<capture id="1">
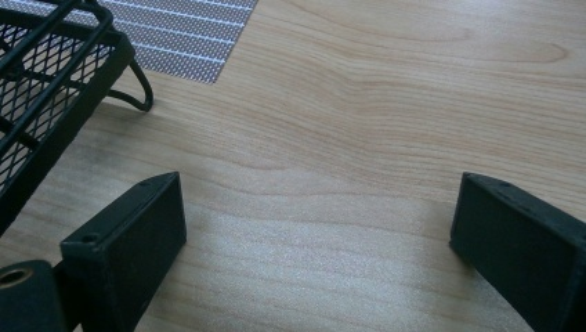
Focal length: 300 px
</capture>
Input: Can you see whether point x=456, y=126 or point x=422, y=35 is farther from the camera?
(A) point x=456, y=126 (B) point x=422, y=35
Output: B
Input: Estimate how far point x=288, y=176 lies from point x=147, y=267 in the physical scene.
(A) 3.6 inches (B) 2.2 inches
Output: B
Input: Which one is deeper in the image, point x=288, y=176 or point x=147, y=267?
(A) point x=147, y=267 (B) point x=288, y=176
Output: B
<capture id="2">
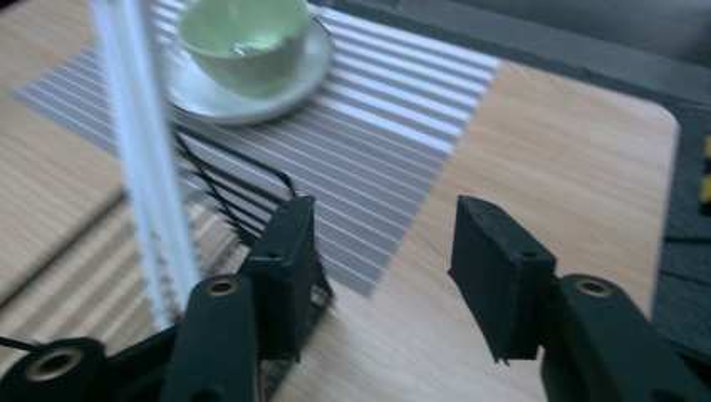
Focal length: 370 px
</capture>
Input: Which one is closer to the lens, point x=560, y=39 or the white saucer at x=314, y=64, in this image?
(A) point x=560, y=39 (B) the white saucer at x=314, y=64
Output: B
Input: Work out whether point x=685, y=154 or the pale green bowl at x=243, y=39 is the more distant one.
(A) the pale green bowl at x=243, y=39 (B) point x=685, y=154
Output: B
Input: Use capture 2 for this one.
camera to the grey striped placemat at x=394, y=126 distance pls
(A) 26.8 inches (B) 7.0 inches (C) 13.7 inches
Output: C
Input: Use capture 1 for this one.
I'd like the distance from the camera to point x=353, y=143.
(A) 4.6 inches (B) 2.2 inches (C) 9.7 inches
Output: A
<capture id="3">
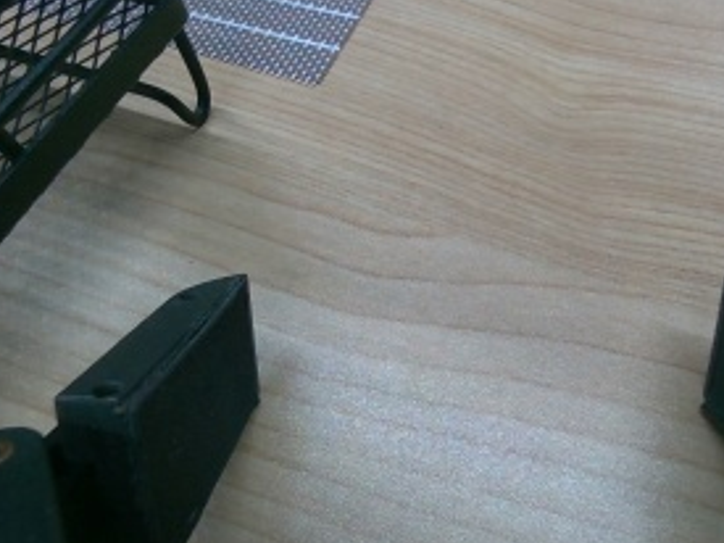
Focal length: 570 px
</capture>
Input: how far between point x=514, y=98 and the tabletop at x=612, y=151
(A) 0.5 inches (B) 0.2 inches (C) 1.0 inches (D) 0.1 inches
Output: C
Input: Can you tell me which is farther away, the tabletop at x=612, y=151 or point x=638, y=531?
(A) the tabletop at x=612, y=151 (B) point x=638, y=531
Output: A
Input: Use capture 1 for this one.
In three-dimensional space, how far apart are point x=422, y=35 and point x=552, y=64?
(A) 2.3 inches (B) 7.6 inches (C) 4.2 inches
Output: A
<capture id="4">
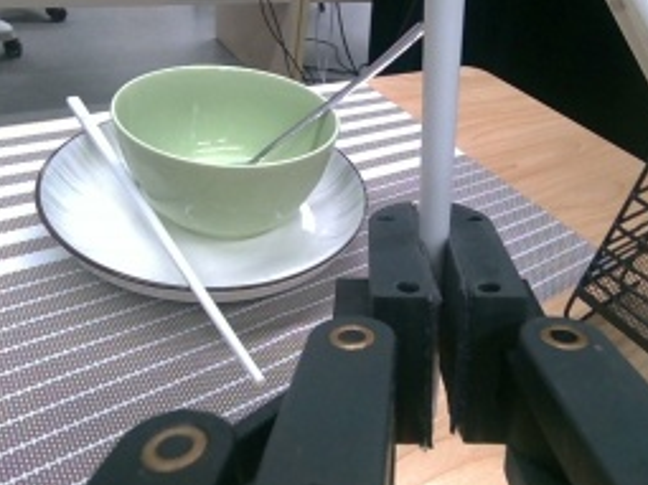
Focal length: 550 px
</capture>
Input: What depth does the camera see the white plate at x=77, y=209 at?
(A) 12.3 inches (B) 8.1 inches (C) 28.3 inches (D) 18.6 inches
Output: A
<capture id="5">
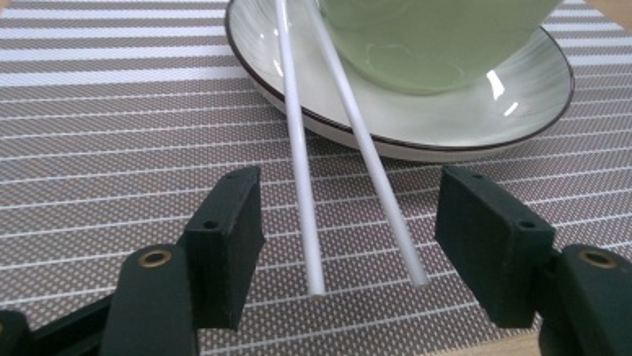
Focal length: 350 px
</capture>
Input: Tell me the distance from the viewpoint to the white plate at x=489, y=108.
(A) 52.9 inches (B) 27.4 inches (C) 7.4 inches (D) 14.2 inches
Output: C
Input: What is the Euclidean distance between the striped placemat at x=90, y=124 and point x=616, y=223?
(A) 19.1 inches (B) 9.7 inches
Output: B
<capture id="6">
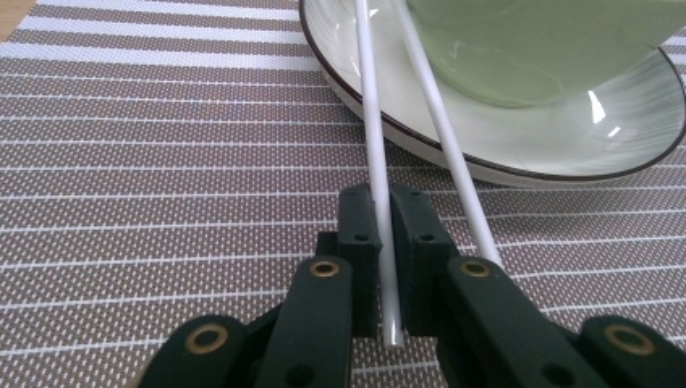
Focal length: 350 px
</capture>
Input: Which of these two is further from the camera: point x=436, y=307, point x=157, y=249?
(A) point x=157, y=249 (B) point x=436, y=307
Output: A
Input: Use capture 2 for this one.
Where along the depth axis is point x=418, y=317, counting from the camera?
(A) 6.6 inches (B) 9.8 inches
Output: B
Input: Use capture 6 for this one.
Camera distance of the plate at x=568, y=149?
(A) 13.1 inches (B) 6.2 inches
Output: B
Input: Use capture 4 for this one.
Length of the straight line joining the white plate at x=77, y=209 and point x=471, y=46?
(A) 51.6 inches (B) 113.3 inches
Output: A
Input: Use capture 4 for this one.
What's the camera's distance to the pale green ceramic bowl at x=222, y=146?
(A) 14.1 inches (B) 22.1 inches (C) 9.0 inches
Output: A
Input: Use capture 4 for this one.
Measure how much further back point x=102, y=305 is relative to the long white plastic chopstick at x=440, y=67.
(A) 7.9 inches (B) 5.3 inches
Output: A
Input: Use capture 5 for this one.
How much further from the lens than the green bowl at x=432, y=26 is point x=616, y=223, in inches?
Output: 0.9 inches
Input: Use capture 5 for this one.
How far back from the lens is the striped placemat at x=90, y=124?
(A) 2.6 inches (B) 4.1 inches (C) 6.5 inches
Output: C
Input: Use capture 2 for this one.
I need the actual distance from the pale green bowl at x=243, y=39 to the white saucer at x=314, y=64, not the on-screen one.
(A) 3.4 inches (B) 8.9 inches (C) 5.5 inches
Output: A
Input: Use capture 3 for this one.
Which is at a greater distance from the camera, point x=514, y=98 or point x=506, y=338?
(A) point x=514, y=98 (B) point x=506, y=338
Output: A
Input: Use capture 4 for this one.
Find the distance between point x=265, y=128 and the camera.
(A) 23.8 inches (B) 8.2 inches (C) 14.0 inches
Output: C
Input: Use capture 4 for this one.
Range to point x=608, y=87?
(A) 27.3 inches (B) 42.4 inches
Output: B
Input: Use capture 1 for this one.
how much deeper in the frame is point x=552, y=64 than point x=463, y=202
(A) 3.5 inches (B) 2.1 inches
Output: B
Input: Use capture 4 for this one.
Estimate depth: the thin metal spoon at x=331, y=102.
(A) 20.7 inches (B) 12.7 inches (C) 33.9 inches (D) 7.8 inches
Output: B
